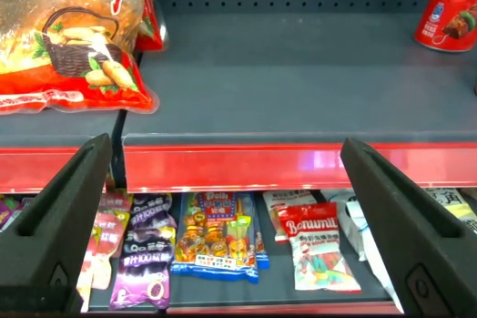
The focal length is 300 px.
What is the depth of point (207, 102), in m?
0.26
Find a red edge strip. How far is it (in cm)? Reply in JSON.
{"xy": [177, 168], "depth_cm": 22.8}
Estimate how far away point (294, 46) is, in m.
0.34
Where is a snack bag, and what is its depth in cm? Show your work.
Position in the image: (143, 284)
Endpoints: (119, 266), (167, 270)
Size in pixels = √((167 − 119)² + (270 − 266)²) = 48 px
Actual size ≈ 8.9 cm
Depth = focal length × actual size ÷ size in pixels = 300 × 8.9 ÷ 48 = 55.6 cm
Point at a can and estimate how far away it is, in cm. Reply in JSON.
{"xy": [460, 11], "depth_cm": 31.7}
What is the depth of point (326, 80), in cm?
29.3
